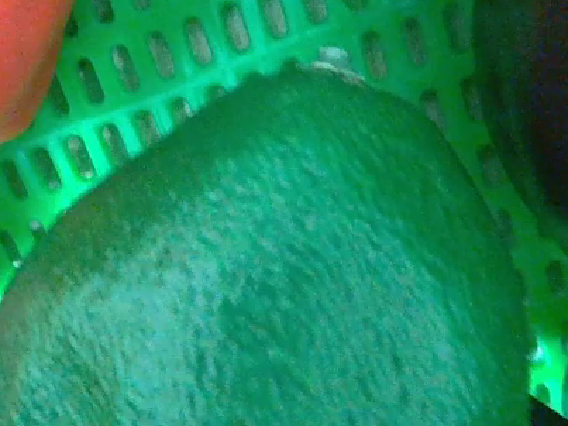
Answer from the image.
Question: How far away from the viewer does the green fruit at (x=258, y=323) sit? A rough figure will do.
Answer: About 0.05m

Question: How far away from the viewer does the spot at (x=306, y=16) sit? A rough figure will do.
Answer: About 0.09m

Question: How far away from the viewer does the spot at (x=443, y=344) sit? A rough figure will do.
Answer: About 0.05m

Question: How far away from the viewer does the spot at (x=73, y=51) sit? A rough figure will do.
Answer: About 0.09m

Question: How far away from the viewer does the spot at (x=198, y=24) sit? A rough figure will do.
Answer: About 0.09m

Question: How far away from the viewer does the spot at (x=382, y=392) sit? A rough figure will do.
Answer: About 0.05m

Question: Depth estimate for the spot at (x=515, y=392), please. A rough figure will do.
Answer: About 0.06m

